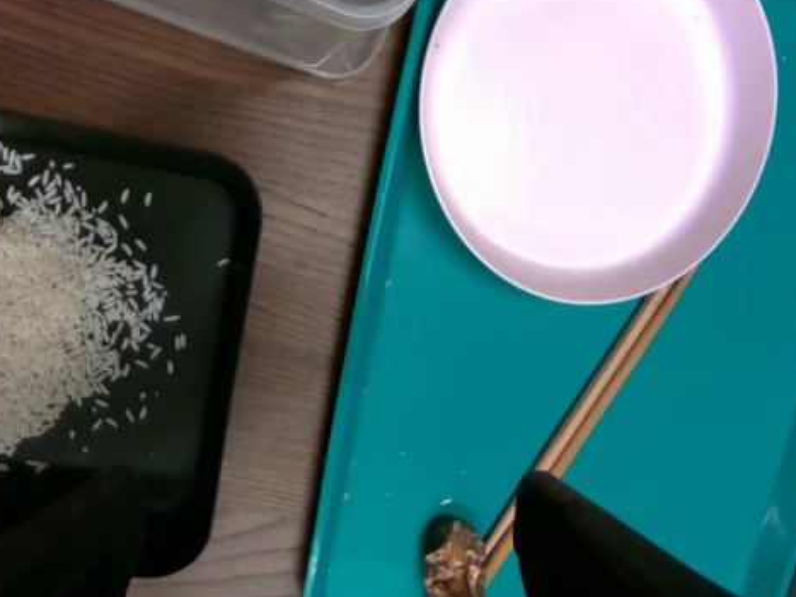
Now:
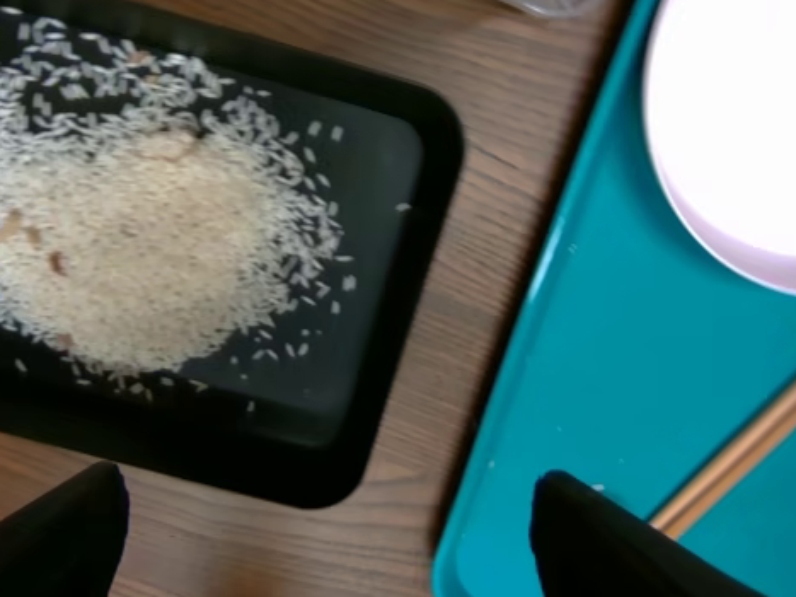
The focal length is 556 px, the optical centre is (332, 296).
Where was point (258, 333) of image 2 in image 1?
[94, 403]
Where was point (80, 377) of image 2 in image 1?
out of view
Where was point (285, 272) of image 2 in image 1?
[113, 338]
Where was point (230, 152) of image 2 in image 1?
[41, 226]
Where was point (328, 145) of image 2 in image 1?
[141, 211]
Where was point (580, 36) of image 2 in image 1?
[364, 92]
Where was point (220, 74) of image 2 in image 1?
[19, 150]
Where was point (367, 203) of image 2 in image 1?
[187, 263]
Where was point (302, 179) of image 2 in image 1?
[119, 246]
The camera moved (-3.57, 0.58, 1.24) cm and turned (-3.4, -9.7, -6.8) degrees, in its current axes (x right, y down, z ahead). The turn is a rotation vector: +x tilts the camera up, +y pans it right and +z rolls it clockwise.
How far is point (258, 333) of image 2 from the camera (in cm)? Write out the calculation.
Same point in image 1: (94, 403)
Lens distortion: small
Without the rotation = (94, 403) rotated by (3.4, 9.7, 6.8) degrees = (192, 343)
Parallax in x = 192 - 258 = -66 px
Pixels from centre = 192 - 332 = -140 px
Depth = (focal length * move right - pixels from centre * move ahead) / parallax = (556 * (-3.57) - (-140) * 1.24) / (-66) = (-1984.92 - (-173.6)) / (-66) = -1811.32 / (-66) = 27.4 cm
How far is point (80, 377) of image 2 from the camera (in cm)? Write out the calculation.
Same point in image 1: out of view, so can't triangulate
Depth by eye ≈ 27.4 cm
